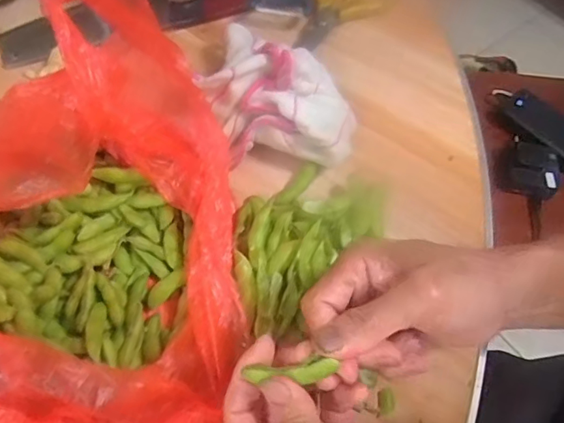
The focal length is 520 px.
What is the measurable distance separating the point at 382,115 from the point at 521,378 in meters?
0.256

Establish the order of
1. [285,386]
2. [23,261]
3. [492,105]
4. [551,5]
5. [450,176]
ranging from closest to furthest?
[285,386], [23,261], [450,176], [492,105], [551,5]

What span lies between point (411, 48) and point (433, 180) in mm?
152

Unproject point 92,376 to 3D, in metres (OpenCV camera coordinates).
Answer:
(-0.111, 0.097, 0.297)

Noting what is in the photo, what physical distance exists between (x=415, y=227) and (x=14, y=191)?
29.5cm

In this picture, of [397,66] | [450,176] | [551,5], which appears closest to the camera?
[450,176]

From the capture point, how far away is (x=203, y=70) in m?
0.517

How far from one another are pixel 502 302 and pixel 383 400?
117 millimetres

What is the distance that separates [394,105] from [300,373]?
29.0cm

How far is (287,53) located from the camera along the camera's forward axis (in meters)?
0.416

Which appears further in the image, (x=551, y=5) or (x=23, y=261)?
(x=551, y=5)

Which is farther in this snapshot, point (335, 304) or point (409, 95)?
point (409, 95)

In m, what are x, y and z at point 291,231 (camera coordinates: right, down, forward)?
(0.007, 0.015, 0.404)

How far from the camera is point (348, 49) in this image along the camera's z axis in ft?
1.668

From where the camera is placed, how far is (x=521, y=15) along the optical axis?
145.1cm

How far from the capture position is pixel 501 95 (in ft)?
2.852

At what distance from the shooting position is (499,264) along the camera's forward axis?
0.300 metres

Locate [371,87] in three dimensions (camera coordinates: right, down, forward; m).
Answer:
(0.083, -0.116, 0.488)

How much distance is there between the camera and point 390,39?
20.41 inches

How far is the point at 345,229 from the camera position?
1.324 feet

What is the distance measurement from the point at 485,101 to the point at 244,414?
2.436 feet

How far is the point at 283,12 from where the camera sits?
0.514m

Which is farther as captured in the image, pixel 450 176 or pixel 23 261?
pixel 450 176
